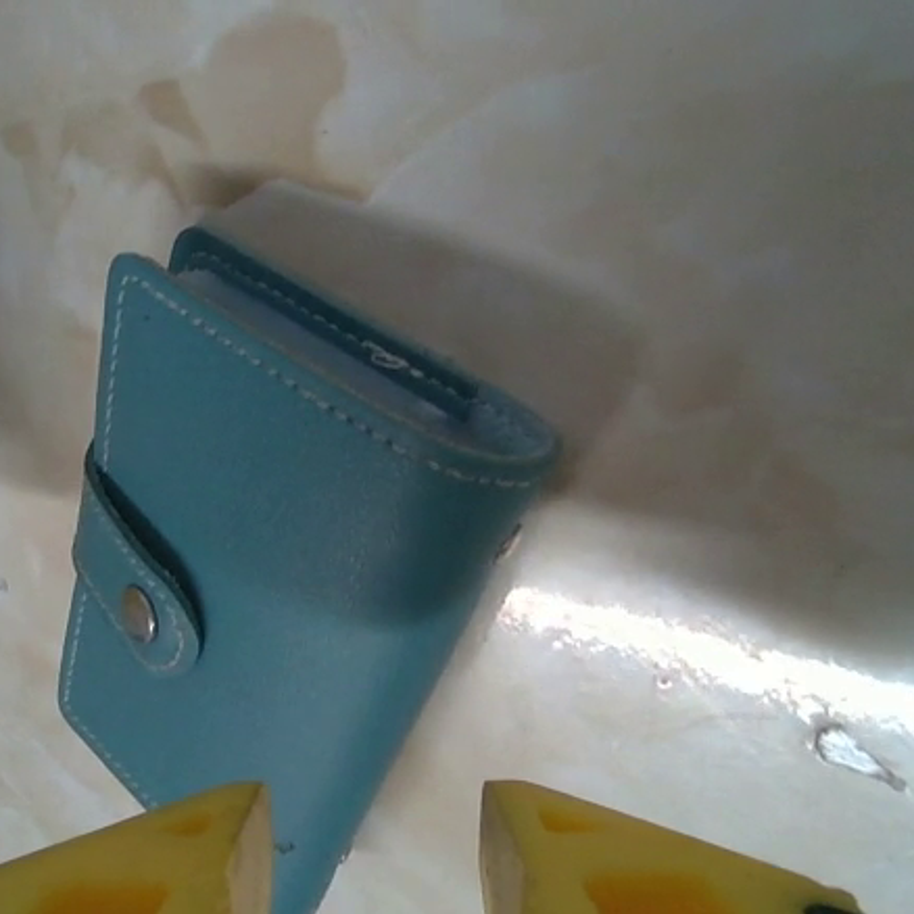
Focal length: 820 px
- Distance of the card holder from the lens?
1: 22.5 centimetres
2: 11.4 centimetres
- 2
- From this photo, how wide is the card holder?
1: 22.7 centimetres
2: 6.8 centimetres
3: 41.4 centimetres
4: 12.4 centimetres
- 2
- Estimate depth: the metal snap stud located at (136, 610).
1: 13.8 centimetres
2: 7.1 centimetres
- 1
